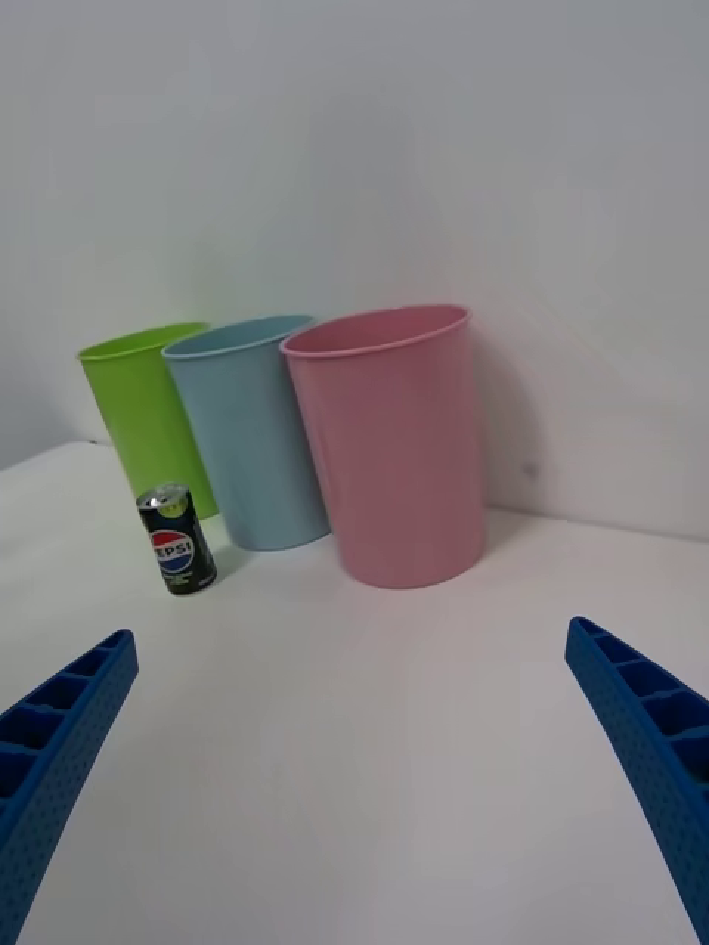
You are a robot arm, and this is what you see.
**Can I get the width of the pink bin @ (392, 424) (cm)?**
My estimate is 14.5 cm.

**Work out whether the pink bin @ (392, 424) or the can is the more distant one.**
Looks like the can.

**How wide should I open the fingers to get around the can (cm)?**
roughly 4.8 cm

